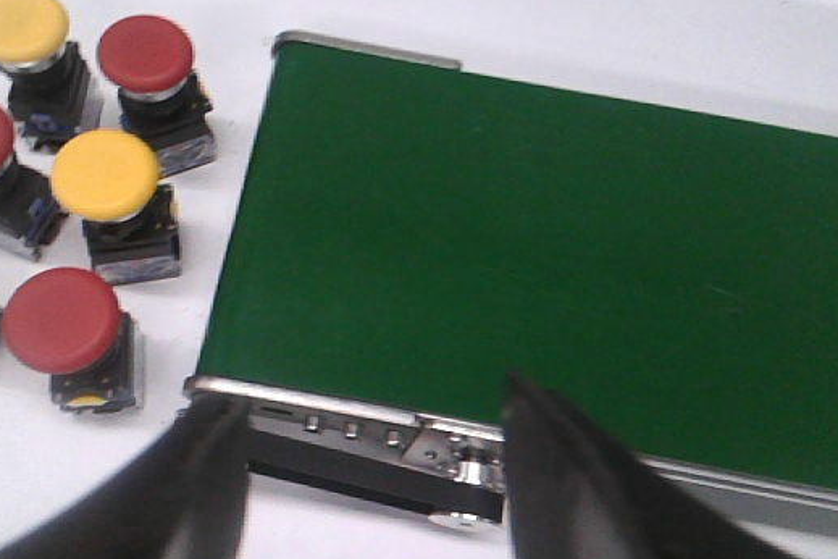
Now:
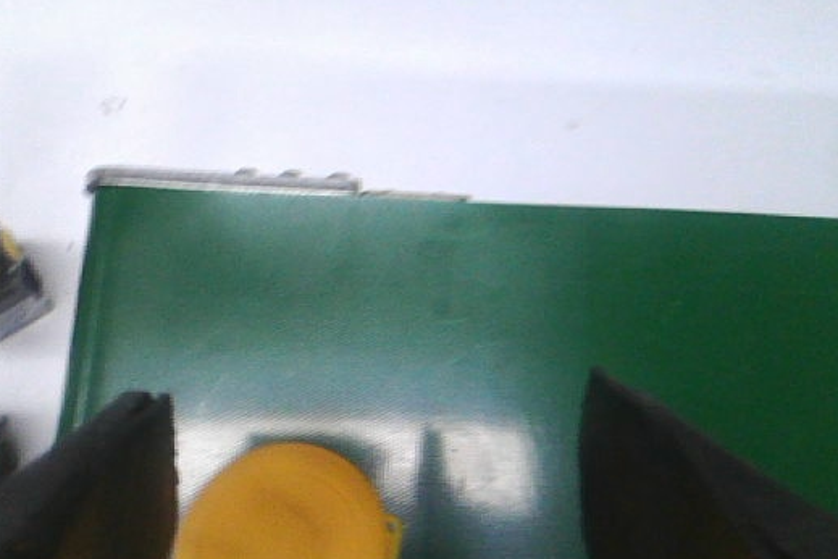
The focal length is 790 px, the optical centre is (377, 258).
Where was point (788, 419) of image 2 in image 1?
[757, 251]
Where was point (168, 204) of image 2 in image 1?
[331, 57]
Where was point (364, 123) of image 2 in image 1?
hidden
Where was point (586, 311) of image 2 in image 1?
[616, 163]
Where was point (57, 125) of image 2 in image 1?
[232, 44]
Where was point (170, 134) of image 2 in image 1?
hidden
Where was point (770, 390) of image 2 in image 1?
[745, 231]
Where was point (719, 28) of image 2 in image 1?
[727, 46]
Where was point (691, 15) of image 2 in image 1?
[707, 35]
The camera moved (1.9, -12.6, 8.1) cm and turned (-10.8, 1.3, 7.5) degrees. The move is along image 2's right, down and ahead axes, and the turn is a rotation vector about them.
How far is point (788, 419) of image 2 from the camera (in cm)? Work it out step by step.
Same point in image 1: (757, 251)
Lens distortion: small
Without the rotation = (757, 251) rotated by (10.8, -1.3, -7.5) degrees = (730, 52)
Parallax in y = 52 - 419 = -367 px
Pixels from centre = 52 - 258 = -206 px
Depth = (focal length * move down - pixels from centre * move ahead) / parallax = (790 * (-12.6) - (-206) * 8.1) / (-367) = (-9954 - (-1668.6)) / (-367) = -8285.4 / (-367) = 22.6 cm
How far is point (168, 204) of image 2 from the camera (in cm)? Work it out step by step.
Same point in image 1: (331, 57)
Lens distortion: small
Without the rotation = (331, 57) rotated by (10.8, -1.3, -7.5) degrees = (271, -102)
Parallax in y = -102 - 204 = -306 px
Pixels from centre = -102 - 258 = -360 px
Depth = (focal length * move down - pixels from centre * move ahead) / parallax = (790 * (-12.6) - (-360) * 8.1) / (-306) = (-9954 - (-2916)) / (-306) = -7038 / (-306) = 23.0 cm
